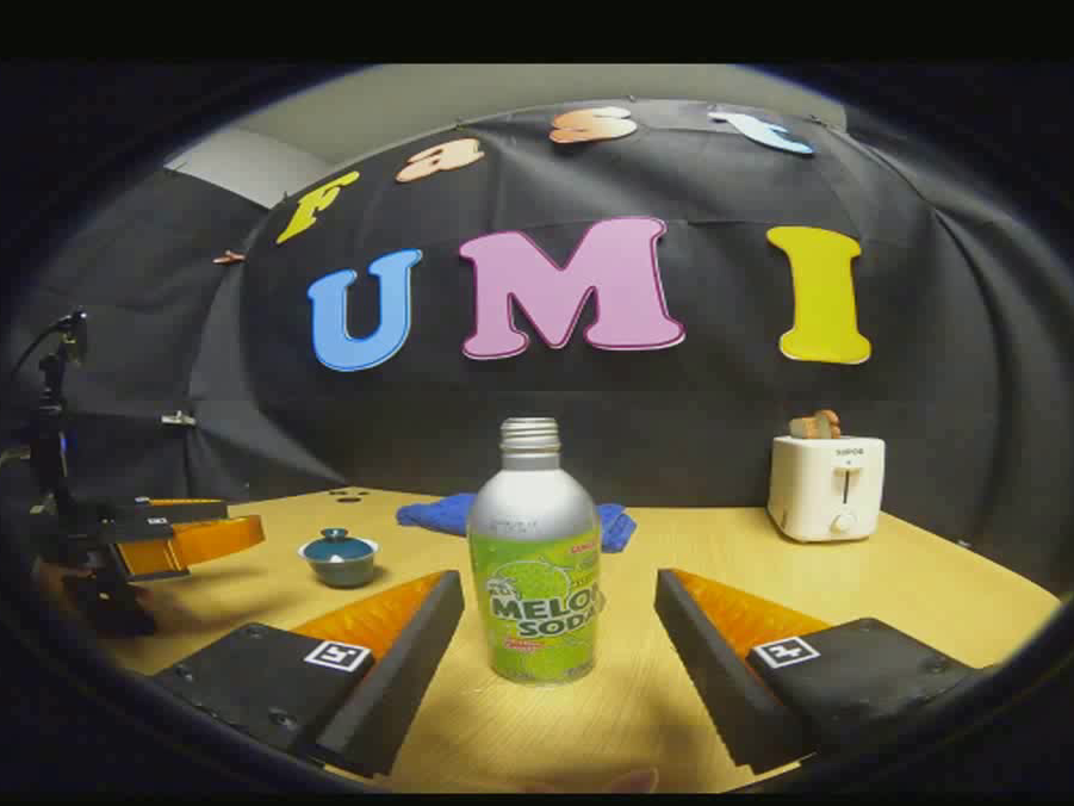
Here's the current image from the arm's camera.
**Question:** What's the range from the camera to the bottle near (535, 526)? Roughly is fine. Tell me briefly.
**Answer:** Maybe 6 inches.

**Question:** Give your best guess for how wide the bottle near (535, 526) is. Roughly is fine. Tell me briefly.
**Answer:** My estimate is 2 inches.

